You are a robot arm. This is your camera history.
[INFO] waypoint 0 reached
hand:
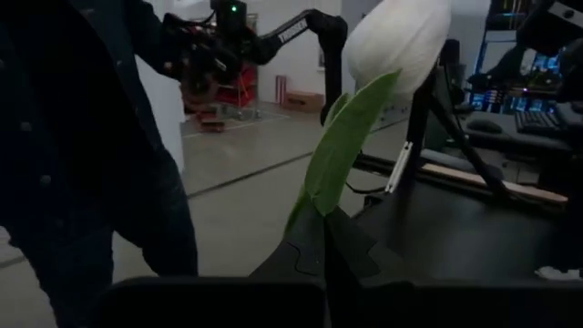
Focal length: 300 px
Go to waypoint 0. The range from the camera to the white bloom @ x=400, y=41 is ten centimetres.
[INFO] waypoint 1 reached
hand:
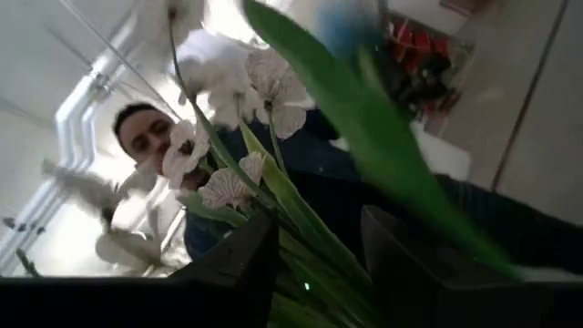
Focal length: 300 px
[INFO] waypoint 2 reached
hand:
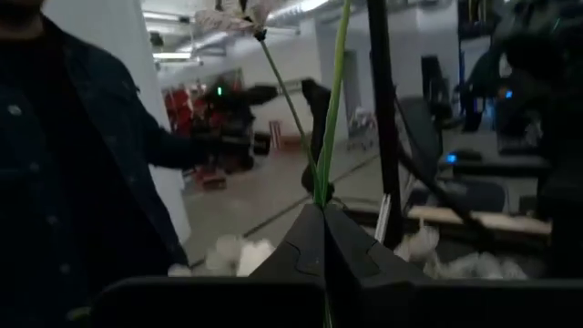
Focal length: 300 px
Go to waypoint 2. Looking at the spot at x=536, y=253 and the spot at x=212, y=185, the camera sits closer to the spot at x=536, y=253.
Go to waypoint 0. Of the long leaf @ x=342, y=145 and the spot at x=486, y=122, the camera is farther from the spot at x=486, y=122.
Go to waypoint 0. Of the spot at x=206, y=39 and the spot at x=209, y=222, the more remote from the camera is the spot at x=209, y=222.
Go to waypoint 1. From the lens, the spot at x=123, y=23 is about two hundred twenty-nine centimetres away.
